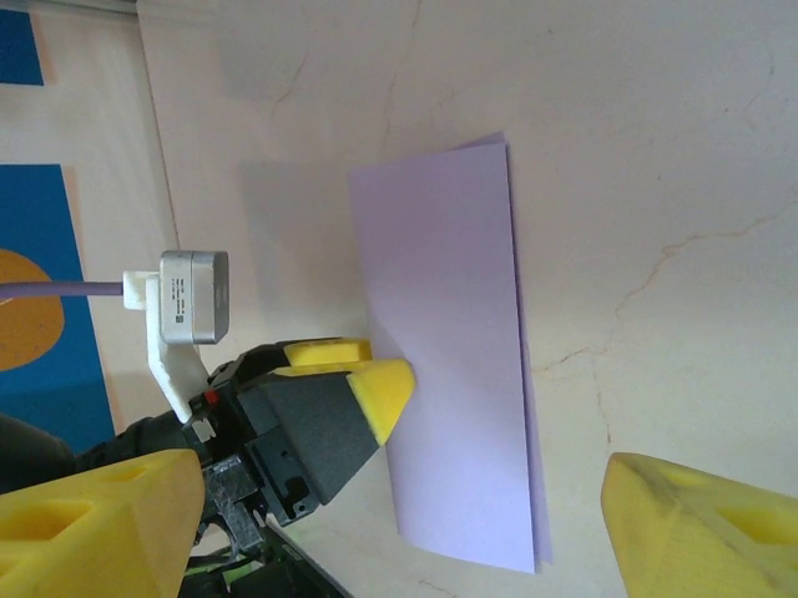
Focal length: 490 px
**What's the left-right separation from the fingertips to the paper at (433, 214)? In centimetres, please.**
1.6 cm to the right

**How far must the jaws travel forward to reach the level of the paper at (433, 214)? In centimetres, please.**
17.4 cm

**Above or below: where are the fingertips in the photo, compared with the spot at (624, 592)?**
above

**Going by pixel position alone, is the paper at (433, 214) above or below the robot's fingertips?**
above

